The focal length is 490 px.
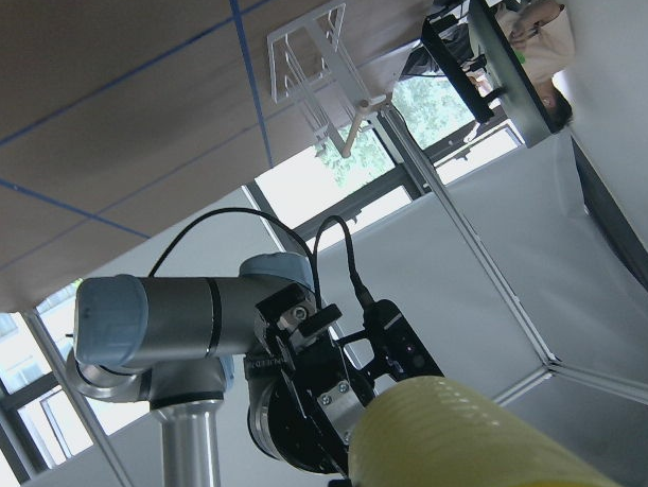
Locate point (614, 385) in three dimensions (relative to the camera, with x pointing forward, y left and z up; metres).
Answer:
(1.115, -0.658, -0.322)

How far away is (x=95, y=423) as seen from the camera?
4.319 feet

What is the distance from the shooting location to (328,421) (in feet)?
0.968

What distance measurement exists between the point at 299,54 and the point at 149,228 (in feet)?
2.171

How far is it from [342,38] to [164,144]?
371 millimetres

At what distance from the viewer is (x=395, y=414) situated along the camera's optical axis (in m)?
0.151

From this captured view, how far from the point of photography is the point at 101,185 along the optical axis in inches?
35.00

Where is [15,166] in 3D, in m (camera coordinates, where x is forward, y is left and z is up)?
(0.676, 0.425, 0.107)

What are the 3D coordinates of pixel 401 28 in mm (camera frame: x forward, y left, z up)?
(1003, -157, 437)

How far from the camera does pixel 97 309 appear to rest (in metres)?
0.436

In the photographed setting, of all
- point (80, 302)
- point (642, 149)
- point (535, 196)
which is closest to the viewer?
point (80, 302)

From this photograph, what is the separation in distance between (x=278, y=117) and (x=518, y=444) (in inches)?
40.31

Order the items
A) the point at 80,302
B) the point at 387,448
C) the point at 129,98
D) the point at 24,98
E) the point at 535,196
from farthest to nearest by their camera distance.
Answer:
the point at 535,196, the point at 129,98, the point at 24,98, the point at 80,302, the point at 387,448

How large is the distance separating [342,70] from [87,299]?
0.491 meters

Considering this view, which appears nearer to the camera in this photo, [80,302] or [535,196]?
[80,302]

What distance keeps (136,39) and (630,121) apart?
8.277ft

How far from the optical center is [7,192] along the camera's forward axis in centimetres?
72.9

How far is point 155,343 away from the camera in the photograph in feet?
1.501

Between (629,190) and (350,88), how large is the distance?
2551 millimetres

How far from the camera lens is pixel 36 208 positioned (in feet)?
2.710

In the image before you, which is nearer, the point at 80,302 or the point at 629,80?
the point at 80,302

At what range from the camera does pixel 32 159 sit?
0.683 metres

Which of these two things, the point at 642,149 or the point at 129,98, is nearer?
the point at 129,98
